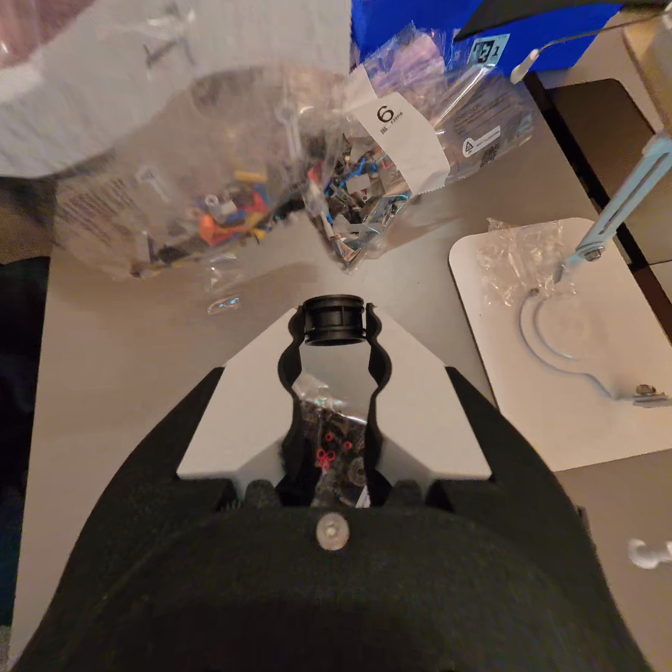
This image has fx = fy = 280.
How long would a straight line from point column 497, row 384 to point column 225, row 69 be?
A. 0.156m B. 0.275m
B.

How long would a straight line from point column 609, row 390 to point column 361, row 415 be?
A. 0.102m B. 0.213m C. 0.445m
B.

How long would a straight line from point column 539, row 379 to point column 436, row 355 be?
A. 0.042m B. 0.089m C. 0.020m
B.

Tell me if point column 436, row 355 is nearer to the camera than 0.4m.
A. No B. Yes
B.

Depth reading at point column 539, row 379?
A. 0.249m B. 0.070m C. 0.037m D. 0.132m
A.

quick check: point column 225, row 69 or point column 497, row 384 closer to cam?
A. point column 497, row 384 B. point column 225, row 69
B.

What's the depth to point column 165, row 357?
A. 0.266m B. 0.174m
A.

